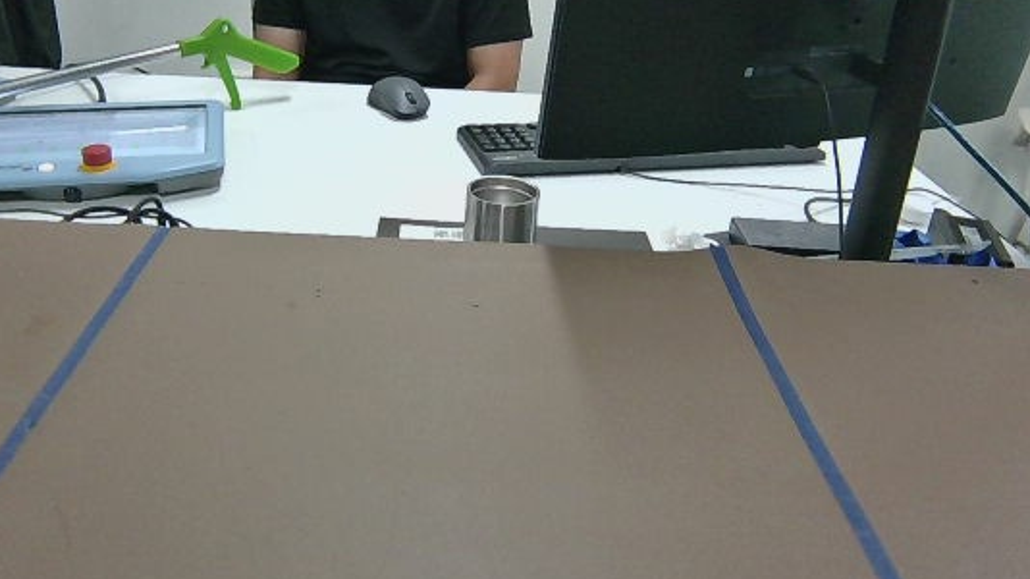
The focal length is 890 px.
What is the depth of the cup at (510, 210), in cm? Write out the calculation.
True size: about 5.1 cm
Edges: (466, 208), (534, 212)
Size in pixels = sqrt((534 - 466)^2 + (212 - 208)^2) = 68 px
Distance = focal length * true size / size in pixels = 890 * 5.1 / 68 = 66.8 cm
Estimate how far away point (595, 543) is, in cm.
38.7
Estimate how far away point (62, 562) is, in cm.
36.2
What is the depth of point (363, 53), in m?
1.488
